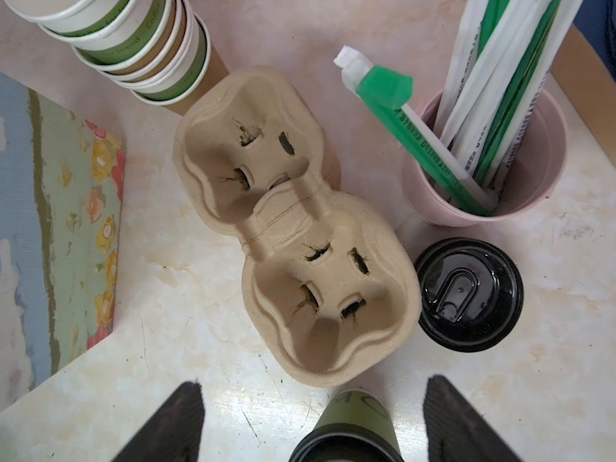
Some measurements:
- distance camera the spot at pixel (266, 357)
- 356 mm
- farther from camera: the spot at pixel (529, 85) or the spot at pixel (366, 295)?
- the spot at pixel (366, 295)
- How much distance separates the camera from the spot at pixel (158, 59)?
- 243 mm
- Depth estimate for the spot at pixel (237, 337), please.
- 363 mm
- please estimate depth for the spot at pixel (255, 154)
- 282 mm
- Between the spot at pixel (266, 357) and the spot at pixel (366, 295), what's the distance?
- 152 mm
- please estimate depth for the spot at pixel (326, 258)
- 263 mm
